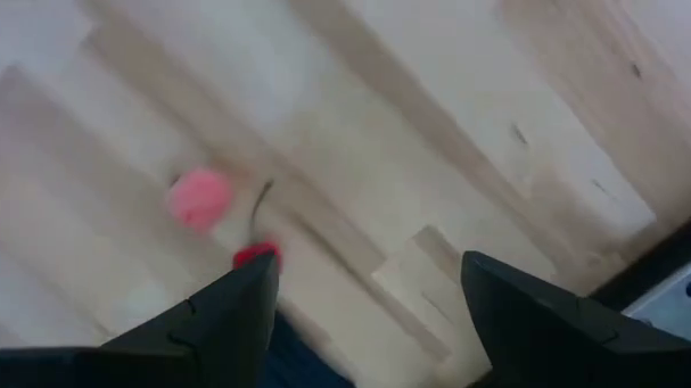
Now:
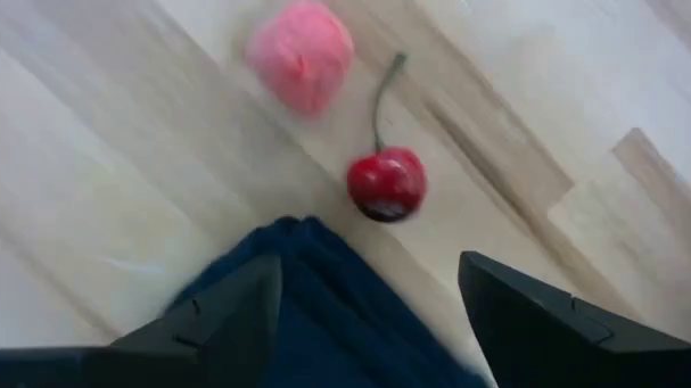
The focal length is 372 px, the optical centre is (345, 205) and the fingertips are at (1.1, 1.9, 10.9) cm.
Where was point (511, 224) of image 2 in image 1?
[349, 282]
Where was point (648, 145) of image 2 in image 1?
[438, 234]
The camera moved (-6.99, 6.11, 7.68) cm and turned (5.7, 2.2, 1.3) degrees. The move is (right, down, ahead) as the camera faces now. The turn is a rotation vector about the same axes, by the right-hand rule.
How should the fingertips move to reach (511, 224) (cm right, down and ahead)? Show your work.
In image 1: (349, 282)
Lens distortion: small
Corrected for the turn = (349, 282) rotated by (-5.7, -2.2, -1.3) degrees = (337, 322)
Parallax in x = 337 - 511 = -174 px
Pixels from centre = 337 - 345 = -8 px
Depth = (focal length * move right - pixels from centre * move ahead) / parallax = (372 * (-6.99) - (-8) * 7.68) / (-174) = (-2600.28 - (-61.44)) / (-174) = -2538.84 / (-174) = 14.6 cm
Right of the camera = (x - centre x) * depth / focal length = (511 - 345) * 14.6 / 372 = 6.5 cm
Down from the camera = (y - centre y) * depth / focal length = (224 - 205) * 14.6 / 372 = 0.7 cm
From the fingertips = (right, down, depth) - fingertips = (6.5, 0.7, 14.6) - (1.1, 1.9, 10.9) = (5.4, -1.2, 3.7) cm
Between the fingers? no
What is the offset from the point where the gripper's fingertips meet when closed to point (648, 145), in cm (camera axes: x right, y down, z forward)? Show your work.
In image 1: (438, 234)
Lens distortion: small
Corrected for the turn = (438, 234) rotated by (-5.7, -2.2, -1.3) degrees = (425, 269)
Parallax in x = 425 - 648 = -223 px
Pixels from centre = 425 - 345 = 80 px
Depth = (focal length * move right - pixels from centre * move ahead) / parallax = (372 * (-6.99) - 80 * 7.68) / (-223) = (-2600.28 - 614.4) / (-223) = -3214.68 / (-223) = 14.4 cm
Right of the camera ~ 11.9 cm
Down from the camera ~ -2.4 cm
From the fingertips = (right, down, depth) - fingertips = (11.9, -2.4, 14.4) - (1.1, 1.9, 10.9) = (10.8, -4.3, 3.5) cm
Between the fingers? no
